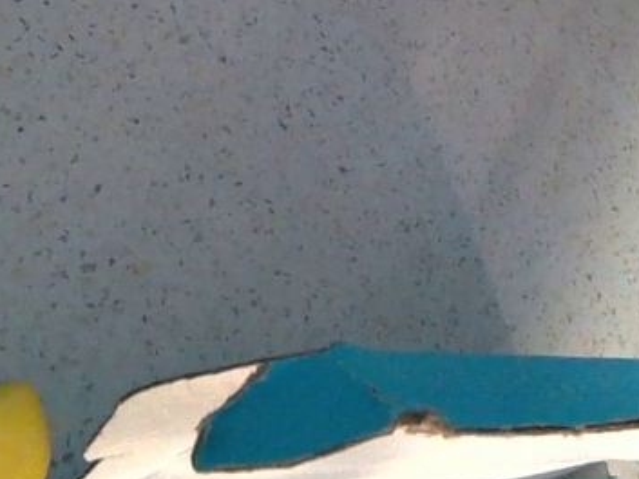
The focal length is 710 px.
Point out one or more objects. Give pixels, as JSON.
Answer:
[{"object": "thin blue paper box", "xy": [324, 403]}]

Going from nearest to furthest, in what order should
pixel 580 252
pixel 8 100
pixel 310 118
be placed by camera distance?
pixel 8 100 → pixel 310 118 → pixel 580 252

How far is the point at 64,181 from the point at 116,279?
0.038 meters

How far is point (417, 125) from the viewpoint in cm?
32.8

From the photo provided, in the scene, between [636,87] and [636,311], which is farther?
[636,87]

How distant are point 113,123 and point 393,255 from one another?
124 mm

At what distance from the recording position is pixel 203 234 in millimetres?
263

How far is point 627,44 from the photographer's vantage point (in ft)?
1.422

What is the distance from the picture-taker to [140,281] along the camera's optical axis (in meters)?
0.247

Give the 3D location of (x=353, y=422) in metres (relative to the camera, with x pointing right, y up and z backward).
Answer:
(0.005, -0.028, -0.112)

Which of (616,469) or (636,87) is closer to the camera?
(616,469)

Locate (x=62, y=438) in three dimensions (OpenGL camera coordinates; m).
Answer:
(-0.077, -0.059, -0.223)

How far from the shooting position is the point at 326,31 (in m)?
0.318

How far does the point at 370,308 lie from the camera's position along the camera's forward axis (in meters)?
0.287

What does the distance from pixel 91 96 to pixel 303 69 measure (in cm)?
9.3

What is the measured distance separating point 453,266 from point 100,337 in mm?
152

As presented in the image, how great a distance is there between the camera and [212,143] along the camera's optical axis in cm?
27.5

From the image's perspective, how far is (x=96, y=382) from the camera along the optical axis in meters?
0.232
